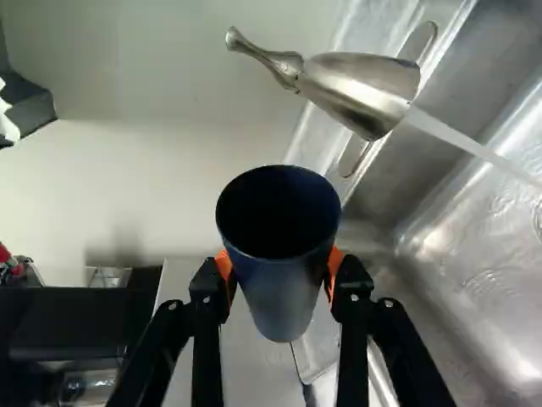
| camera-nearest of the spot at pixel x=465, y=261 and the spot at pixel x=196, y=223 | the spot at pixel x=465, y=261 |
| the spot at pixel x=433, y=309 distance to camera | 0.37 m |
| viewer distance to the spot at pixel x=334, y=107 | 0.15 m |
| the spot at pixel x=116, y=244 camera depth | 0.54 m |
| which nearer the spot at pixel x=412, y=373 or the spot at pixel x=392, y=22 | the spot at pixel x=412, y=373 |
